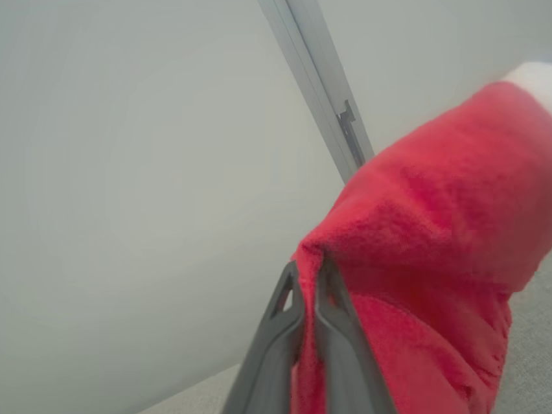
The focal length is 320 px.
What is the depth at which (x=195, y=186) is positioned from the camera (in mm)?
529

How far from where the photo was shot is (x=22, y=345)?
64.5cm

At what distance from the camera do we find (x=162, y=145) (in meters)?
0.50

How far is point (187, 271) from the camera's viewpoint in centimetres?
59.1

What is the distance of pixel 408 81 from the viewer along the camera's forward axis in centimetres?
47.9

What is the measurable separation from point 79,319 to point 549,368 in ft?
2.37

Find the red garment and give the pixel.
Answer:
[442, 208]

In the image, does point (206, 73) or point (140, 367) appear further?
point (140, 367)

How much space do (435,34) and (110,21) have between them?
43.3cm

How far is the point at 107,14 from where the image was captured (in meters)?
0.44

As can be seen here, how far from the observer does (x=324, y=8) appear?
17.42 inches

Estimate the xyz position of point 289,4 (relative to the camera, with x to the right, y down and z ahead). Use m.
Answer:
(0.018, -0.262, 0.440)

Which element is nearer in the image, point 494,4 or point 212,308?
point 494,4

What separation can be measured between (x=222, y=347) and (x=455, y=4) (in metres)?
0.72

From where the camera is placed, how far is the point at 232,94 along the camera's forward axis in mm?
479

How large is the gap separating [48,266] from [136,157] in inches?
10.42

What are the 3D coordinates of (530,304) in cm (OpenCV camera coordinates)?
(22.4, 8.5, 25.4)

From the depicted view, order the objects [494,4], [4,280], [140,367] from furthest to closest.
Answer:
1. [140,367]
2. [4,280]
3. [494,4]
